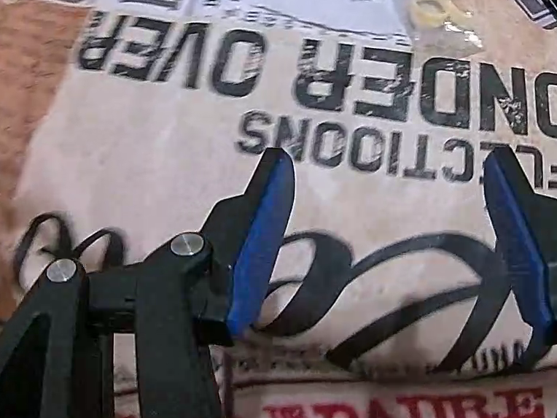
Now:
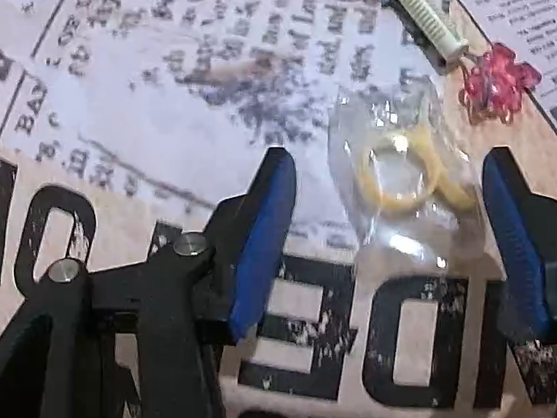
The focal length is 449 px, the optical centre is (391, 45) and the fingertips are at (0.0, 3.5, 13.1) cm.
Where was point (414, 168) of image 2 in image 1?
[439, 8]
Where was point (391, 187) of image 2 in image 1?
[428, 15]
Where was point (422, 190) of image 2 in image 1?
[445, 18]
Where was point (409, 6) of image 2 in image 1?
out of view
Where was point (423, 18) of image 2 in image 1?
out of view
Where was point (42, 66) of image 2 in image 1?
out of view
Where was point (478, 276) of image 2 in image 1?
[475, 60]
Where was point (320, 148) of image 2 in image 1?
[389, 1]
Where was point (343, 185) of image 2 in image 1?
[402, 17]
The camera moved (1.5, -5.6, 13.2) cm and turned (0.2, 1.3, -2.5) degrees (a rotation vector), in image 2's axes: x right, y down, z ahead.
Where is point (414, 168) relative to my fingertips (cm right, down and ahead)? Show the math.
In image 1: (439, 8)
Lens distortion: small
With the camera's turn undone = (439, 8) rotated by (-0.2, -1.3, 2.5) degrees = (430, 12)
Shift in y = 12 - 168 = -156 px
Pixels from centre = 12 - 45 = -33 px
Depth = (focal length * move down - pixels from centre * move ahead) / shift = (449 * (-5.6) - (-33) * 13.2) / (-156) = (-2514.4 - (-435.6)) / (-156) = -2078.8 / (-156) = 13.3 cm
Right of the camera = (x - centre x) * depth / focal length = (414 - 391) * 13.3 / 449 = 0.7 cm
Down from the camera = (y - centre y) * depth / focal length = (168 - 45) * 13.3 / 449 = 3.6 cm
From the fingertips = (right, down, depth) - fingertips = (0.7, 3.6, 13.3) - (0.0, 3.5, 13.1) = (0.7, 0.1, 0.2) cm
Between the fingers? yes
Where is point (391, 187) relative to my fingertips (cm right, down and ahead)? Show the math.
In image 1: (428, 15)
Lens distortion: small
With the camera's turn undone = (428, 15) rotated by (-0.2, -1.3, 2.5) degrees = (419, 18)
Shift in y = 18 - 187 = -169 px
Pixels from centre = 18 - 45 = -27 px
Depth = (focal length * move down - pixels from centre * move ahead) / shift = (449 * (-5.6) - (-27) * 13.2) / (-169) = (-2514.4 - (-356.4)) / (-169) = -2158 / (-169) = 12.8 cm
Right of the camera = (x - centre x) * depth / focal length = (391 - 391) * 12.8 / 449 = 0.0 cm
Down from the camera = (y - centre y) * depth / focal length = (187 - 45) * 12.8 / 449 = 4.0 cm
From the fingertips = (right, down, depth) - fingertips = (0.0, 4.0, 12.8) - (0.0, 3.5, 13.1) = (0.0, 0.5, -0.3) cm
Between the fingers? yes
